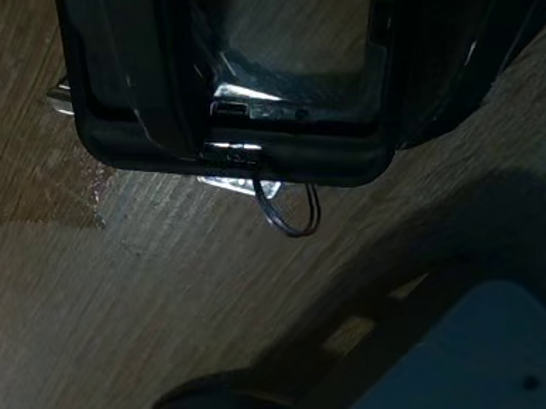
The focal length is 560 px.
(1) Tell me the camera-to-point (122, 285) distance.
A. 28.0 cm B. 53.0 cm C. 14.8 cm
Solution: C.
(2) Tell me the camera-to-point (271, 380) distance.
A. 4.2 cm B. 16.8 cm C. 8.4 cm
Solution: B.
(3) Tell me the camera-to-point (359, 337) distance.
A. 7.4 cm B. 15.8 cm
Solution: B.
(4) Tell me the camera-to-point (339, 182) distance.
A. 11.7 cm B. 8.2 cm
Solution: A.
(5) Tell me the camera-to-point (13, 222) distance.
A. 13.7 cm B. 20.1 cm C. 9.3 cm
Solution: A.
